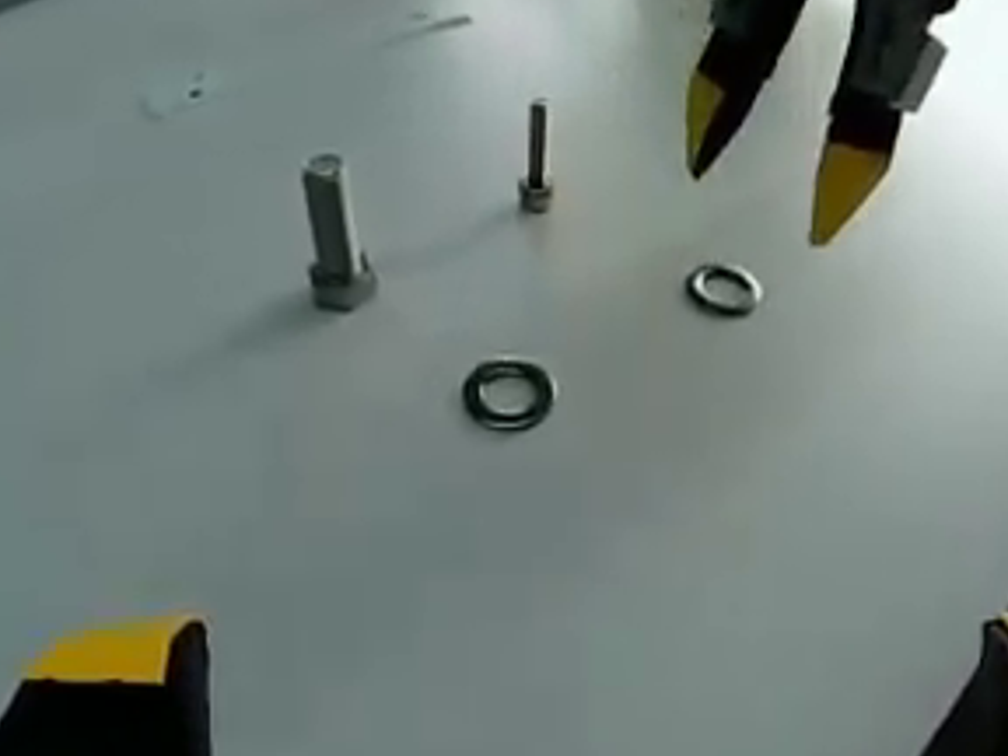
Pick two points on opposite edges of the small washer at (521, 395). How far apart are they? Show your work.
Real size ≈ 3.6 cm
Opposite edges: (463, 395), (554, 395)
Size in the image = 554 − 463 = 91 px
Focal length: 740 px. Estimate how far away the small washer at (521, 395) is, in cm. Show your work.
Depth = focal length × real size / size in the image = 740 × 3.6 / 91 = 29.3 cm
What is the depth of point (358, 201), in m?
0.392
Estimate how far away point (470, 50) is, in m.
0.570
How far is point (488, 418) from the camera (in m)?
0.279
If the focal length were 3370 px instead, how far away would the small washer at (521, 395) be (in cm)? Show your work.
Depth = focal length × real size / size in the image = 3370 × 3.6 / 91 = 133.3 cm
